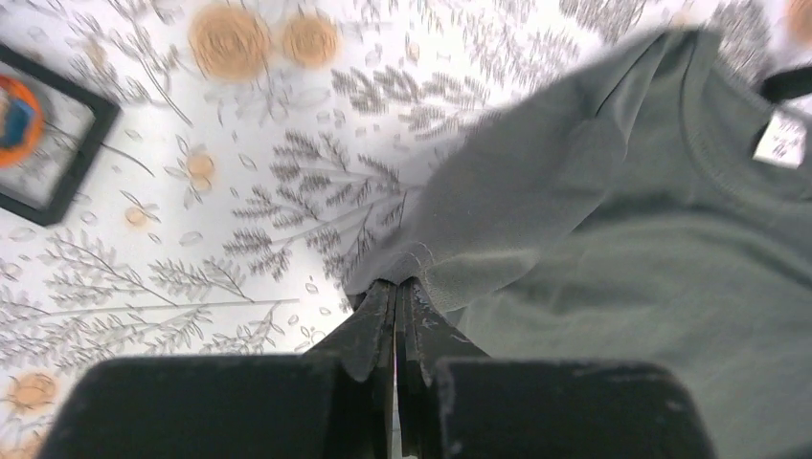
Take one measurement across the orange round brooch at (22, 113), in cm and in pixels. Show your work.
Actual span: about 3.6 cm
Edges: (22, 82), (22, 161)
Span in pixels = 161 - 82 = 79 px
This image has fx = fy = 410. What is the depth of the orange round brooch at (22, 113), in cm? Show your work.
Depth = focal length * actual span / span in pixels = 410 * 3.6 / 79 = 18.7 cm
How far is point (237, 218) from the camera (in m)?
0.22
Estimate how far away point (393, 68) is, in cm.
22.5
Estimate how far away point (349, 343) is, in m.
0.08
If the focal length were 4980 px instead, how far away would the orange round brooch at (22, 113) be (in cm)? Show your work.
Depth = focal length * actual span / span in pixels = 4980 * 3.6 / 79 = 226.9 cm
